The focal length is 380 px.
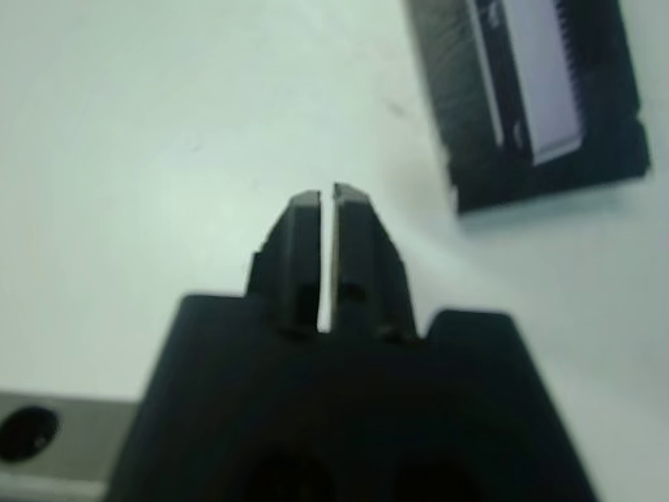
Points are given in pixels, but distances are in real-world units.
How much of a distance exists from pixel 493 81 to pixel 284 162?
0.083 meters

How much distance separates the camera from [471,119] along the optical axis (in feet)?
0.382

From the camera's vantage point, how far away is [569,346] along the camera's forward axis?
0.149 metres

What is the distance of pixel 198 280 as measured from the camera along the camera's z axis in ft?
0.585

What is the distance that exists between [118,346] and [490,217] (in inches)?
7.37

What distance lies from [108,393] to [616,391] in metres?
0.232

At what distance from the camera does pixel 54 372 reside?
20.9cm

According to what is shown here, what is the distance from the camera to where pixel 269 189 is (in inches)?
6.39

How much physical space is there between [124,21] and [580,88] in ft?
0.585

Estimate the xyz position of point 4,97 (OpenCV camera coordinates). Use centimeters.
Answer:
(-16.6, -7.7, 18.2)

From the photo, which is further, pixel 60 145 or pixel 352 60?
pixel 60 145

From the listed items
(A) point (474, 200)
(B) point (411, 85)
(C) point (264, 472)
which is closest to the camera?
(C) point (264, 472)

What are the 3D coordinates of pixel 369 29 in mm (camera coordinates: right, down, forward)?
(13, -83, 141)

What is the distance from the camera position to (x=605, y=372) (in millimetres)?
148

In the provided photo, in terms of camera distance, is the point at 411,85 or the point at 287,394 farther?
the point at 411,85

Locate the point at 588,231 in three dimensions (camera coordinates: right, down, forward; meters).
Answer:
(0.090, -0.007, 0.140)

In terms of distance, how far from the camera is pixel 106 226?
18.4 cm

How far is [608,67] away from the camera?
0.345 ft

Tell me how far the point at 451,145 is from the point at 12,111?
0.211 metres

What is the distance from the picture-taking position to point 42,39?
0.171 meters

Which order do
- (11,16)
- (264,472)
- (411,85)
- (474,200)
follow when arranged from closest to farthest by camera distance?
(264,472) < (474,200) < (411,85) < (11,16)

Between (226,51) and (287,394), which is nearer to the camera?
(287,394)

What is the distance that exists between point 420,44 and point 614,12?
0.168ft
